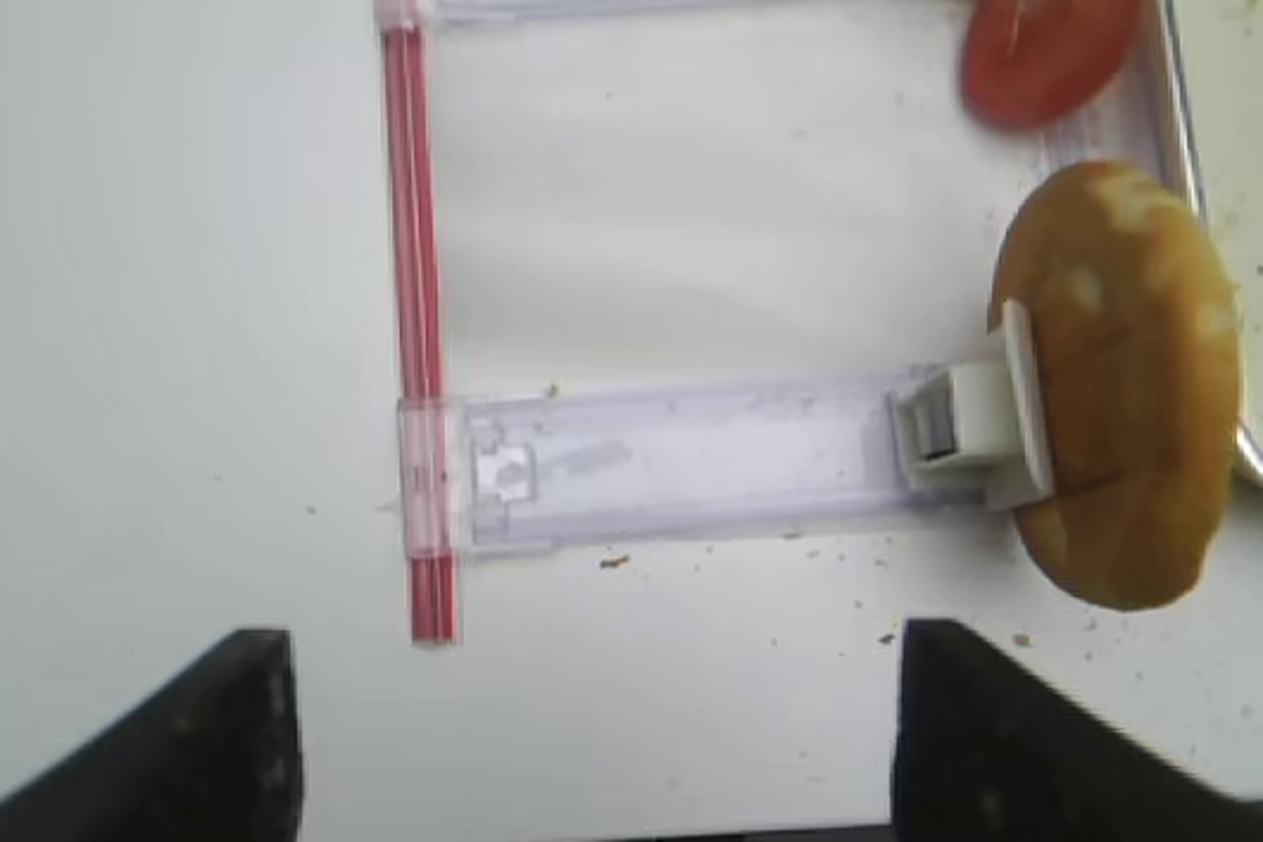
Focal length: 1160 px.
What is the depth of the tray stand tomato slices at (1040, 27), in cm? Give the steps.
Actual size ≈ 4.2 cm
Edge pixels: (966, 27), (1138, 27)
Apparent size = 1138 − 966 = 172 px
Depth = focal length × actual size ÷ apparent size = 1160 × 4.2 ÷ 172 = 28.3 cm
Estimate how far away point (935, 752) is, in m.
0.108
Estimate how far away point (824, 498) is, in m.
0.287
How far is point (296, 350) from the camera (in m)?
0.295
